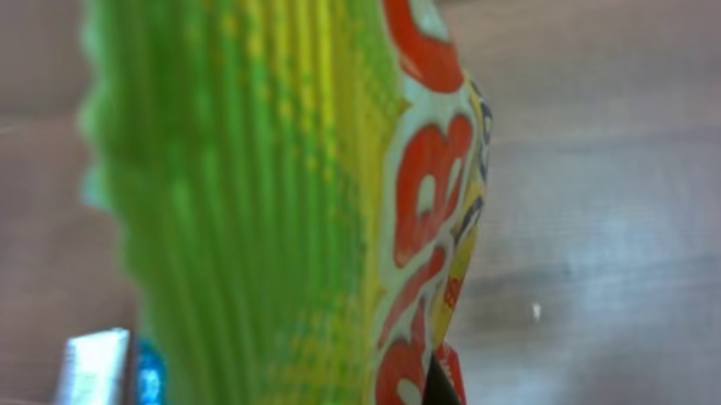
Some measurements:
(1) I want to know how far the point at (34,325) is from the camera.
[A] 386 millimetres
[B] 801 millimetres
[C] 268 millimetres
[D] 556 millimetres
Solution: D
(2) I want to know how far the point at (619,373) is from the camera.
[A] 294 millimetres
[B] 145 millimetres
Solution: A
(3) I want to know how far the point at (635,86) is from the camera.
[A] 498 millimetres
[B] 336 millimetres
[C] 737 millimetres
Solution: B
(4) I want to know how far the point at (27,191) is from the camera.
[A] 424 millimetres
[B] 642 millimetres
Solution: B
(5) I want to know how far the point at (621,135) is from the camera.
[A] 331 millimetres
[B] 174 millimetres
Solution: A
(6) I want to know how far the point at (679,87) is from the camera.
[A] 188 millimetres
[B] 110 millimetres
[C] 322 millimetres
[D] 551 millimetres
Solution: C
